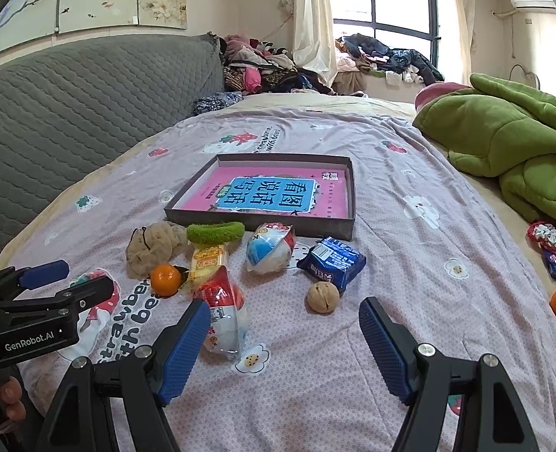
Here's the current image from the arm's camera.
Input: Nearer to camera: the blue packet at column 332, row 263, or point column 265, row 46?
Output: The blue packet at column 332, row 263
Input: Along the viewing direction, how far away is the shallow dark box at column 322, row 227 (inches)?
Output: Roughly 12.9 inches
Input: Let me know the depth of the red snack bag at column 223, row 309. Answer in inches.
Output: Roughly 7.1 inches
Input: Tell me how much more distant point column 219, row 54 is than point column 347, row 434. Answer in inches.
Output: Roughly 56.4 inches
Input: Estimate, in the real 3D scene, the distance from the shallow dark box at column 322, row 227 to the blue packet at column 332, row 263. Answer in inches.
Output: Roughly 3.1 inches
Input: Compare the depth of the walnut at column 322, row 297 and point column 408, row 190; which is closer to the camera?
Output: The walnut at column 322, row 297
